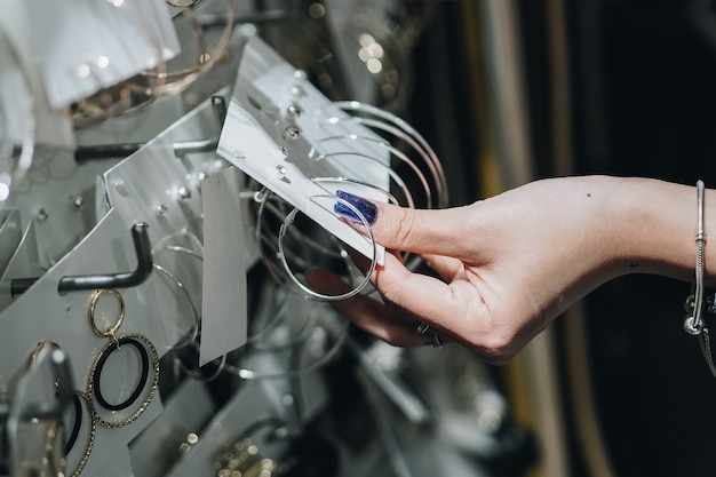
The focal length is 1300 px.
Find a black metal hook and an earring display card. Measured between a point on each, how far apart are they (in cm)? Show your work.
Black metal hook: at (104, 277), depth: about 56.1 cm
Earring display card: at (302, 145), depth: about 63.8 cm
Difference in the image plane: about 10.3 cm
Depth difference = 63.8 - 56.1 = 7.7 cm
Distance = sqrt(difference in the image plane^2 + depth difference^2) = sqrt(10.3^2 + 7.7^2) = 12.9 cm
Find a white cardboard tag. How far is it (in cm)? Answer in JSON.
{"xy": [222, 268], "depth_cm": 61.7}
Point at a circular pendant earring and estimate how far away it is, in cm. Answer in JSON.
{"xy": [127, 362], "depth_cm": 59.9}
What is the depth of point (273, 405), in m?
0.76
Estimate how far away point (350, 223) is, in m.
0.60
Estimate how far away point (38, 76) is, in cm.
54.4
